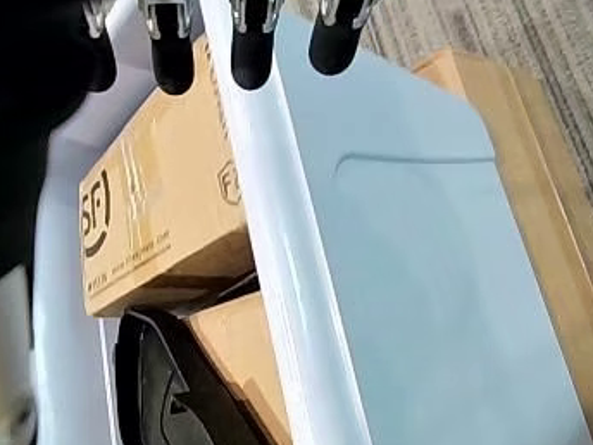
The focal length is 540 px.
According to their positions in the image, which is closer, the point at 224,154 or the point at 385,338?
the point at 385,338

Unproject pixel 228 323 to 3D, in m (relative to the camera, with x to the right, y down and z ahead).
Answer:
(-0.046, 0.067, 0.365)

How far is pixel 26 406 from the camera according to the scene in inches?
3.08

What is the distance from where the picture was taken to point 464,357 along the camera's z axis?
0.965ft

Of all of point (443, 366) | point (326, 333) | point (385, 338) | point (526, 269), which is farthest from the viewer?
point (526, 269)

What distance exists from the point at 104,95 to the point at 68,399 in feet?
0.884

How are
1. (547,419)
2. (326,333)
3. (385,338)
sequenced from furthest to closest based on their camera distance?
1. (547,419)
2. (385,338)
3. (326,333)

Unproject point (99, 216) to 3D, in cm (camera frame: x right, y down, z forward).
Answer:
(-16.5, -0.5, 43.9)

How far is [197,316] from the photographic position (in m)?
0.392

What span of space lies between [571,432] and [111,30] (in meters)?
0.382

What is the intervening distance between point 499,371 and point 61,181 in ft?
1.278

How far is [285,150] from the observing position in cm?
21.4

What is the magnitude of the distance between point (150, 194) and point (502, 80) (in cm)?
31.3

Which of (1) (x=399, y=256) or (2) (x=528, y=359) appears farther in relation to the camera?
(2) (x=528, y=359)

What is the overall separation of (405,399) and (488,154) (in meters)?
0.229

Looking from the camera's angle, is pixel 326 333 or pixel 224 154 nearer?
pixel 326 333

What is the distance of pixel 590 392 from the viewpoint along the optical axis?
402mm

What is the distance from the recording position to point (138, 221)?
382 millimetres

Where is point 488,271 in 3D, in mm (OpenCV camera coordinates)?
(115, 29, 349)

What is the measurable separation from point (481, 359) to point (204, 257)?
16.5 cm

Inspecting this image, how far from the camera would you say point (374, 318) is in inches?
9.62

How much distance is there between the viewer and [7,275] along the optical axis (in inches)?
2.50

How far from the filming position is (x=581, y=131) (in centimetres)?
52.0
